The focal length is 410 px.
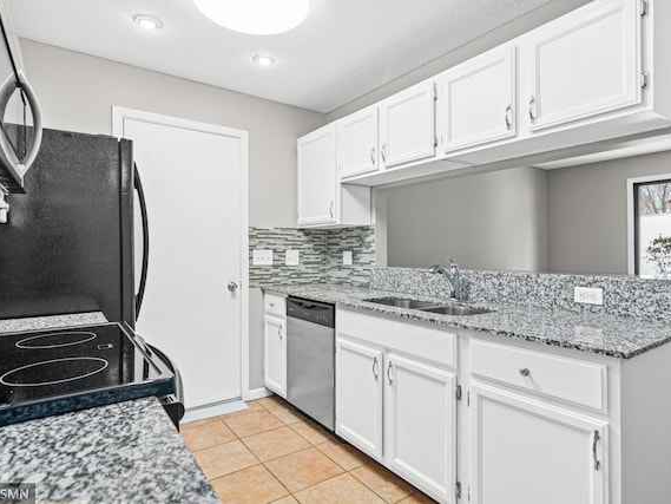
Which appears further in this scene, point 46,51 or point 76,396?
point 46,51

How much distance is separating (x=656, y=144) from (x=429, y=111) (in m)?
1.04

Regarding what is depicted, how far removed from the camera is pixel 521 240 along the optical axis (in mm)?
2752

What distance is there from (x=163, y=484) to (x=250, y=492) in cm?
172

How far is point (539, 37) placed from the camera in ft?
5.66

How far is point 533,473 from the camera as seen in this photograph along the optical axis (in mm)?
1414

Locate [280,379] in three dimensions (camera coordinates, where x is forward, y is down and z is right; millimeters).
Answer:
(3023, 947, -412)

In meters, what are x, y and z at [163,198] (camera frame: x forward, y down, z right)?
(2.82, -0.37, -1.20)

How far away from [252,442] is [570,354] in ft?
6.31

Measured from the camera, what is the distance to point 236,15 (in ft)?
5.62

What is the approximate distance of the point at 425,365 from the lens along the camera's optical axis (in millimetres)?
1841

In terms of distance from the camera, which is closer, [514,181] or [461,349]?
[461,349]

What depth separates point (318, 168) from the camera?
3.13 metres

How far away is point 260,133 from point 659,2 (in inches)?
99.8

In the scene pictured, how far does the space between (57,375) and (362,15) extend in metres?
2.09

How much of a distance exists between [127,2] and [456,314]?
235 centimetres

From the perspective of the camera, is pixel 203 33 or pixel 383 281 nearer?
pixel 203 33

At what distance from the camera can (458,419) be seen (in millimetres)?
1685

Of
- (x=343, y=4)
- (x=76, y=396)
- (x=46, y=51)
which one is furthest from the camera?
(x=46, y=51)

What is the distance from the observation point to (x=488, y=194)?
2845mm

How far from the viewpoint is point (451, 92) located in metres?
2.11

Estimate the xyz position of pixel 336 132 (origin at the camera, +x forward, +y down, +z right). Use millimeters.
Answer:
(2934, -859, 9)

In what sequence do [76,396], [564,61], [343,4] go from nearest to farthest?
1. [76,396]
2. [564,61]
3. [343,4]
